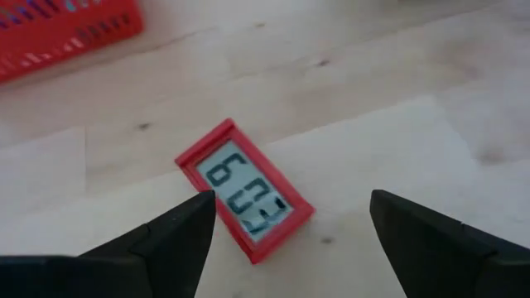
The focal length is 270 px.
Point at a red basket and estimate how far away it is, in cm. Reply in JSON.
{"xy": [52, 29], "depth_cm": 14.9}
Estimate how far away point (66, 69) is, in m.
0.171
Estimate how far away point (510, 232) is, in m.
0.118
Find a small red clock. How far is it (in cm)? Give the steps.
Pixel: (263, 209)
Edges: (204, 136), (285, 239)
Size in the image = √((285 − 204)² + (239 − 136)²) = 131 px
Real size ≈ 6.2 cm
Distance from the camera = focal length × real size ÷ size in the image = 270 × 6.2 ÷ 131 = 12.8 cm
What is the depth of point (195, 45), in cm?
17.1
